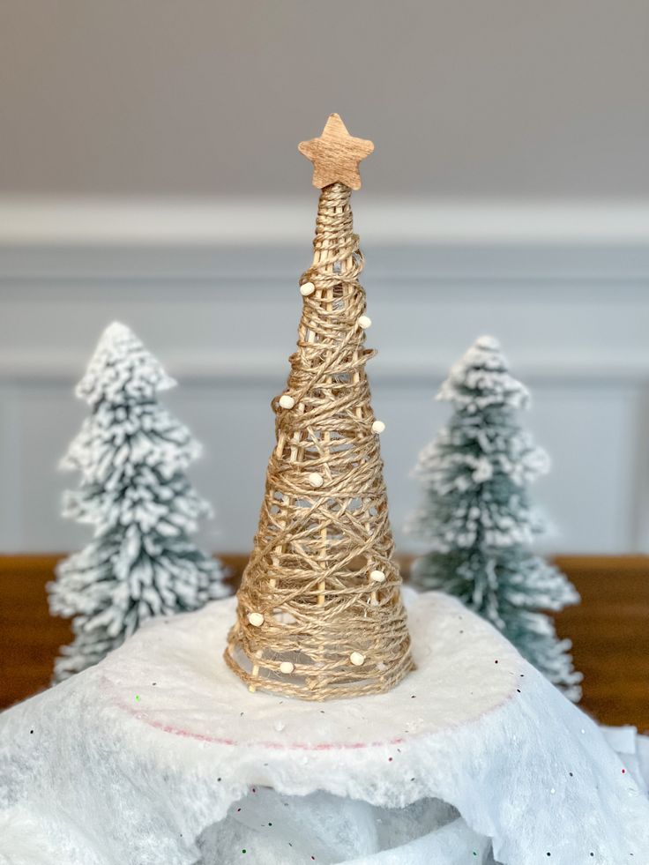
<question>What's the straight distance from the jute twine wrapping near x=327, y=515 over to the snow covered pine tree near x=492, y=514? No need to be exact.</question>
<answer>249 millimeters</answer>
<question>What's the depth to the wooden star topper near x=336, y=155? No need to be exact.</question>
<answer>740 millimeters</answer>
<question>The jute twine wrapping near x=327, y=515 — depth? No need to be exact.</question>
<answer>742 millimeters</answer>
<question>Let me know the depth of the point at x=646, y=354. No need to be exact.</question>
<answer>1222 millimeters</answer>
<question>Compute the depth of the snow covered pine tree near x=492, y=514 in camera coordinates. No need to be exact.</question>
<answer>966 millimeters</answer>
